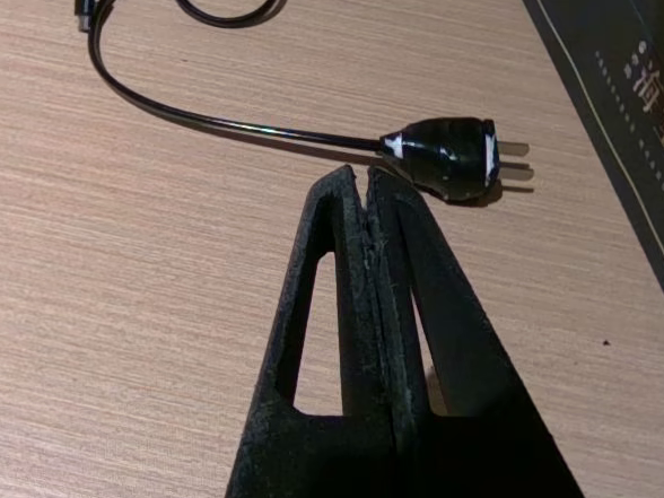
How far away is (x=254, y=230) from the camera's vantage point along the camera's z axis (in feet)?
0.88

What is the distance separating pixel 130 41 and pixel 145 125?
51 mm

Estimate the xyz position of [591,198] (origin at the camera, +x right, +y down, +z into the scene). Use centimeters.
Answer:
(10.2, -2.1, 29.5)

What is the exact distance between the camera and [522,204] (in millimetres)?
289

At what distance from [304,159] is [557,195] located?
10.1cm

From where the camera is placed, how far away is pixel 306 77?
310mm

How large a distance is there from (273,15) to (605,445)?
22.3 centimetres

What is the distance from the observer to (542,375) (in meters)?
0.26

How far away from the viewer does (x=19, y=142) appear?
0.908 ft

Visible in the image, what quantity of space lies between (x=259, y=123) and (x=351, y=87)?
44 millimetres

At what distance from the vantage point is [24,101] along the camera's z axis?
28.8 cm

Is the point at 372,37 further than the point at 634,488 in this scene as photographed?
Yes

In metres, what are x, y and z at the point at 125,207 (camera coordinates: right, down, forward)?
(-0.077, -0.016, 0.267)

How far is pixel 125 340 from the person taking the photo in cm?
24.1

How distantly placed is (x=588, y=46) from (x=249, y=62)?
14.4 centimetres

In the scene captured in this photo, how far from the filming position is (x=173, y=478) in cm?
22.0

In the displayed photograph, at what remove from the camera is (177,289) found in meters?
0.25

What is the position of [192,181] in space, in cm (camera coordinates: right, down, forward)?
(-5.4, -2.6, 27.6)

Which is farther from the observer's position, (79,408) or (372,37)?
(372,37)

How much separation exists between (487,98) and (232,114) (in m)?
0.11
